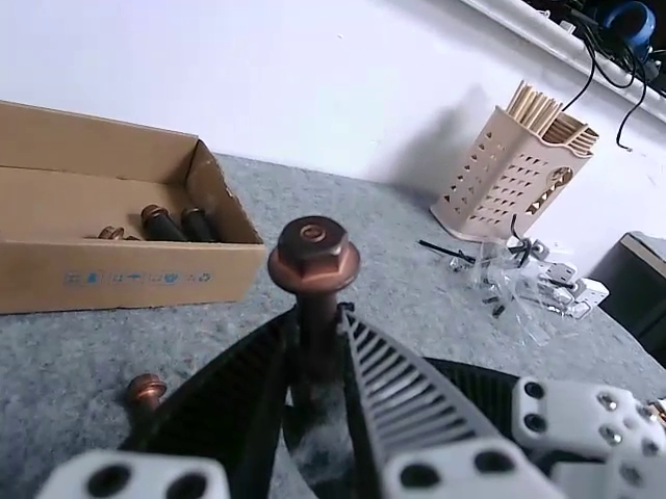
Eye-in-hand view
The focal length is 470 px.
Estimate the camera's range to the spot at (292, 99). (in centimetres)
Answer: The spot at (292, 99) sits about 49.7 centimetres away.
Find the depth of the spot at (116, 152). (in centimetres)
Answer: Depth: 36.9 centimetres.
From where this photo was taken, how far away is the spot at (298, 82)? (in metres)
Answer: Around 0.487 metres.
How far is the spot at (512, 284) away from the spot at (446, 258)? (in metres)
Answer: The distance is about 0.079 metres.
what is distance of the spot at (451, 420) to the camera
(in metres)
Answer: It's about 0.085 metres away.
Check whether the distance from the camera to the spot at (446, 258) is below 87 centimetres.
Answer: yep
